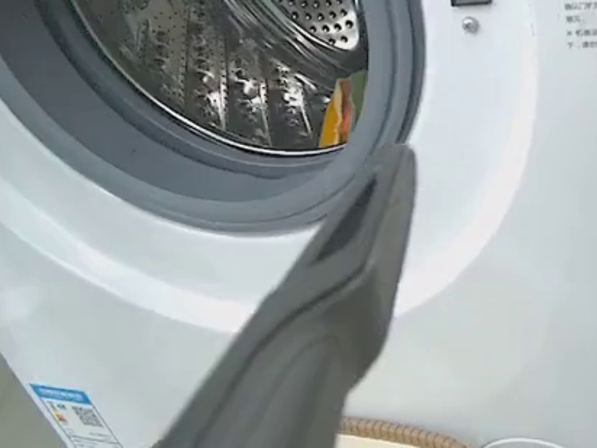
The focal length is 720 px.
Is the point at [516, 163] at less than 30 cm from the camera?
No

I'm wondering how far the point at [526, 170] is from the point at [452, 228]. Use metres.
Around 0.083 m

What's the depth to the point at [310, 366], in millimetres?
Around 82 mm

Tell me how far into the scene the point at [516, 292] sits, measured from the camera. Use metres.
Around 0.439 m

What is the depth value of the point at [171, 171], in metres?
Around 0.591 m

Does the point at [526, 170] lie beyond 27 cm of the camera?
Yes

